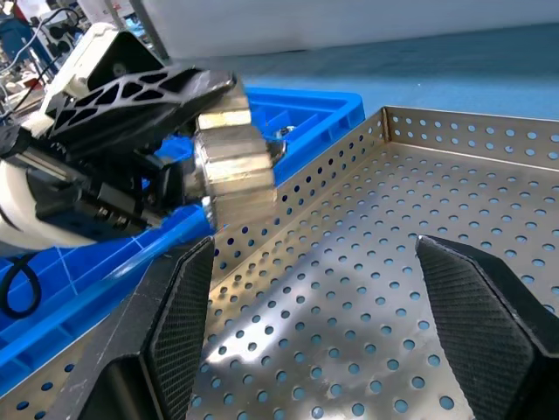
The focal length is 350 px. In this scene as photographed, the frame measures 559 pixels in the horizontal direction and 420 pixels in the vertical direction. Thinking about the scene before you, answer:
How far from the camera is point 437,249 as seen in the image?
92mm

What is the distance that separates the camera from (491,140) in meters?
0.283

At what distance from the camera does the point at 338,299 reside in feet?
0.750

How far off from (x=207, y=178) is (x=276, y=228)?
191 mm

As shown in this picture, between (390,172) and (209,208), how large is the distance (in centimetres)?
24.4

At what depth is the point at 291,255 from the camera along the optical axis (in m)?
0.275

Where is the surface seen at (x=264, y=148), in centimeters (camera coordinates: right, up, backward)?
(-0.4, 2.1, -11.8)

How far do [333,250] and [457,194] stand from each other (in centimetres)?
10.8

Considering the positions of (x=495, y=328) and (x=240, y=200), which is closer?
(x=495, y=328)

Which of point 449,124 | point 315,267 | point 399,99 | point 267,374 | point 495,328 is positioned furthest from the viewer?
point 399,99

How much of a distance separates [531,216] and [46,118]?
287mm

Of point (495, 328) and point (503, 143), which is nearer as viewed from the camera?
point (495, 328)

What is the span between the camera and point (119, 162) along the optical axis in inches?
6.15

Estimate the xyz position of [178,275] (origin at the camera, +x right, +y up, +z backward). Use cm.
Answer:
(-2.2, -1.4, -7.6)

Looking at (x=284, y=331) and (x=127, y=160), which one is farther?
(x=284, y=331)

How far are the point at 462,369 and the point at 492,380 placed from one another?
0.039ft

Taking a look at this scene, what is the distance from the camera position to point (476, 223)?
24.3 centimetres

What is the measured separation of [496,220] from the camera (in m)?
0.239

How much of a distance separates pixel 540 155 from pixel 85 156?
30.3cm

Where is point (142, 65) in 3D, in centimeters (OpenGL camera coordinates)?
(-7.0, 7.6, -17.8)

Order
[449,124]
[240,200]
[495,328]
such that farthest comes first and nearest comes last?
[449,124]
[240,200]
[495,328]

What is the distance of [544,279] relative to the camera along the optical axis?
19.5 cm

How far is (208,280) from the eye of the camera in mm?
100
